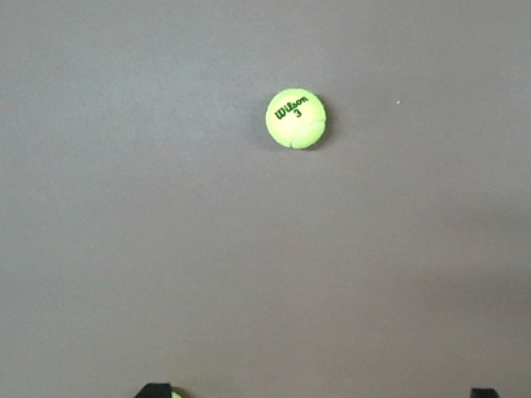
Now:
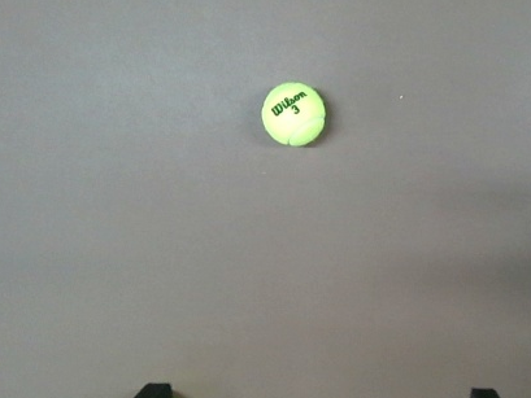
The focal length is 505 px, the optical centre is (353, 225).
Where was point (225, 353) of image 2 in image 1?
[228, 351]
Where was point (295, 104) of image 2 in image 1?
[297, 108]
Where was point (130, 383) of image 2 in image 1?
[134, 381]
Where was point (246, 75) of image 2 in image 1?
[250, 82]
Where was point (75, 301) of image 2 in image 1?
[84, 300]
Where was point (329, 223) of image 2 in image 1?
[329, 223]
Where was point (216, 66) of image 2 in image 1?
[222, 74]
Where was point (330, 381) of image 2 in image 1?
[331, 378]
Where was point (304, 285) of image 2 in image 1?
[306, 284]
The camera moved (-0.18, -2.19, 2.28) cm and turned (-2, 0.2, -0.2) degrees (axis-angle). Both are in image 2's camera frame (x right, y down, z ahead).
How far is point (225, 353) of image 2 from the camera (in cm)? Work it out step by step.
Same point in image 1: (228, 351)
Lens distortion: small
Without the rotation = (228, 351) rotated by (2, -0.2, 0.2) degrees = (227, 332)
Parallax in y = 332 - 353 = -21 px
Pixels from centre = 332 - 225 = 107 px
Depth = (focal length × move down - pixels from centre × move ahead) / parallax = (505 × (-2.19) - 107 × 2.28) / (-21) = (-1105.95 - 243.96) / (-21) = -1349.91 / (-21) = 64.3 cm
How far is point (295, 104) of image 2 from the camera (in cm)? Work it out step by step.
Same point in image 1: (297, 108)
Lens distortion: small
Without the rotation = (297, 108) rotated by (2, -0.2, 0.2) degrees = (295, 89)
Parallax in y = 89 - 104 = -15 px
Pixels from centre = 89 - 225 = -136 px
Depth = (focal length × move down - pixels from centre × move ahead) / parallax = (505 × (-2.19) - (-136) × 2.28) / (-15) = (-1105.95 - (-310.08)) / (-15) = -795.87 / (-15) = 53.1 cm
